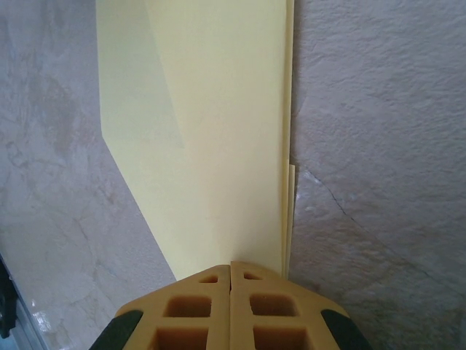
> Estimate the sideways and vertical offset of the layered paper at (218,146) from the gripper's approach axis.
0.5 cm left, 3.9 cm up
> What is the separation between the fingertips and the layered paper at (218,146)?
4.3 cm
